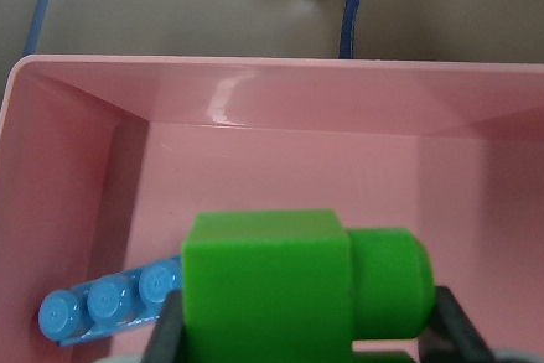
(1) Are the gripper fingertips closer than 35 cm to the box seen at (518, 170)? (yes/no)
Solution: Yes
